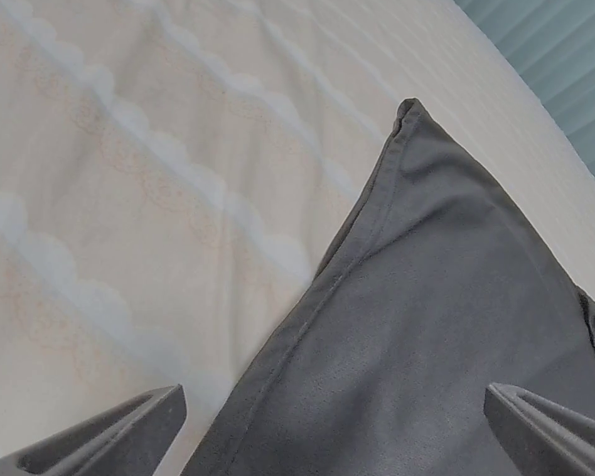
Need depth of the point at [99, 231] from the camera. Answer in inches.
5.1
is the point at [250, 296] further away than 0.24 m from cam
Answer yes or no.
No
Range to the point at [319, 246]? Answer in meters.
0.180
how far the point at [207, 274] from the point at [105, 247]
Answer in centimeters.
4.6
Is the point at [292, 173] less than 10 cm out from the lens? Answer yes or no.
No
